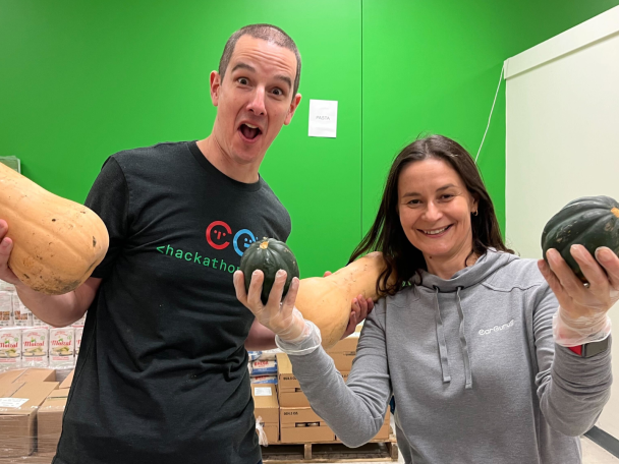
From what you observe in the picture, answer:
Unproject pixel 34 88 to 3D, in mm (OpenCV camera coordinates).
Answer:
(-2164, -1132, 3669)

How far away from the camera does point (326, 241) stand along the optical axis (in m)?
4.11

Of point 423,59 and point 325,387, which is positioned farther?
point 423,59

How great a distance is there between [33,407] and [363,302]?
210 cm

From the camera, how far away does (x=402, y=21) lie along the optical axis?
163 inches

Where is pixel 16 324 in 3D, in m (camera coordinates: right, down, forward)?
(-2.05, 0.64, 3.26)

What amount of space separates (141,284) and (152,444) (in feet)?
1.33

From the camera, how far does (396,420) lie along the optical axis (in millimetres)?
1398

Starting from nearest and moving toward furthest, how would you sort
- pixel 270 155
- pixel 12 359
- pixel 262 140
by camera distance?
1. pixel 262 140
2. pixel 12 359
3. pixel 270 155

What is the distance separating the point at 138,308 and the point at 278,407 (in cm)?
227

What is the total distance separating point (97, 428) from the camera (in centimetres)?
119

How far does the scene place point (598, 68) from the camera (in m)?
3.39

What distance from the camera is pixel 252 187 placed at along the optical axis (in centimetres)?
145

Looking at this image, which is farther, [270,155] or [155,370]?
[270,155]

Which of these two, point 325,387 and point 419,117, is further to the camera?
point 419,117

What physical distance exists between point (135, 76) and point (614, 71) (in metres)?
3.49

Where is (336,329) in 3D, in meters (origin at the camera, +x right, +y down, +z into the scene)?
(0.09, 0.31, 1.53)

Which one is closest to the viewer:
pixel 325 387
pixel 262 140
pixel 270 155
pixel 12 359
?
pixel 325 387

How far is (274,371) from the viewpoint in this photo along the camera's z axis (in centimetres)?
361

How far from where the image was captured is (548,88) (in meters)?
3.85

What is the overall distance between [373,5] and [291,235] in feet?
6.82

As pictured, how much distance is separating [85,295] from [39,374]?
7.02 ft

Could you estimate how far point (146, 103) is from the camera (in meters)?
3.84
